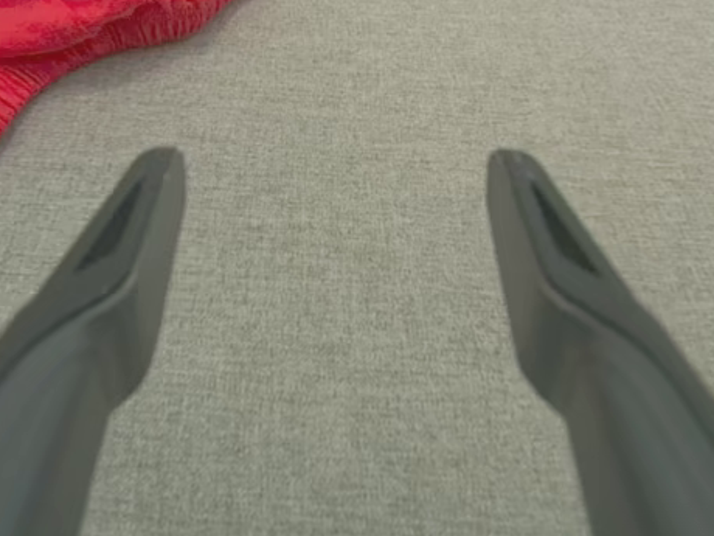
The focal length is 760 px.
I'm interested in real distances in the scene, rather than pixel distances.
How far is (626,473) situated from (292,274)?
14.8 cm

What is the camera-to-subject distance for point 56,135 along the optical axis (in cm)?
23.5

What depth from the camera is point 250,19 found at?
0.945 feet

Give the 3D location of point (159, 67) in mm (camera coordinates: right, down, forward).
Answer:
(-71, -72, 262)

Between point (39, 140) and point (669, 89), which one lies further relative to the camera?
point (669, 89)

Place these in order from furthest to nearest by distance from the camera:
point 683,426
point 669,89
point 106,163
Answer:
point 669,89, point 106,163, point 683,426

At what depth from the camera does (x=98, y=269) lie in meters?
0.081

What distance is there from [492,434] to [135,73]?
168 mm

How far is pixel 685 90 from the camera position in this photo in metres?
0.285

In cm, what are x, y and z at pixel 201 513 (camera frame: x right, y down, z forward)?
(-3.5, 5.3, 17.6)

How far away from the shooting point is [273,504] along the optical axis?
0.179 meters

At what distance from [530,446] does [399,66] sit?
0.147 meters

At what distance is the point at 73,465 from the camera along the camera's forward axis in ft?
0.246

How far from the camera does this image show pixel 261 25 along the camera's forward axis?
0.937 ft

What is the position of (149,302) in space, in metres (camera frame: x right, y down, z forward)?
(-0.023, 0.004, 0.087)

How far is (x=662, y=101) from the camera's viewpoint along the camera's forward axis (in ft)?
0.917

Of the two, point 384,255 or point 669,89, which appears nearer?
point 384,255

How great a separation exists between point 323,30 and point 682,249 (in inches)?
5.93

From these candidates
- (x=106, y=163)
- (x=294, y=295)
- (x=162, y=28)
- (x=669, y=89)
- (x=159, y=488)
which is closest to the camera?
(x=159, y=488)

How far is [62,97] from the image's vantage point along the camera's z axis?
0.247 metres

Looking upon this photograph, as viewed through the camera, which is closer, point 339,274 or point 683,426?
point 683,426

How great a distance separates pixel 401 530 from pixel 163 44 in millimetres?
187

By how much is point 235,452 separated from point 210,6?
0.532ft
